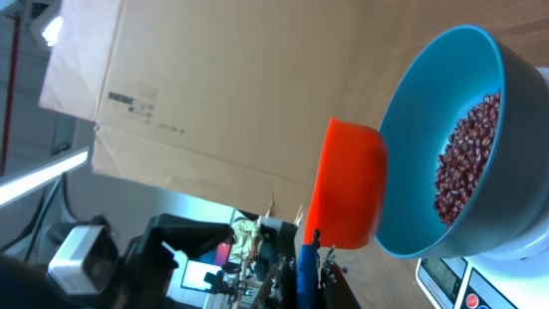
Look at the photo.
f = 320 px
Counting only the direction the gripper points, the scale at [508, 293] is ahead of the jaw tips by 0.094 meters.
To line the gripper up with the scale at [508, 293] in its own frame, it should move 0.133 meters right and 0.104 meters down.
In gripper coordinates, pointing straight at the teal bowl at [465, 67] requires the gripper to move up.
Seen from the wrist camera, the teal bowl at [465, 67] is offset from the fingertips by 0.117 meters right.
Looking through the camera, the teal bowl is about 0.255 meters away.
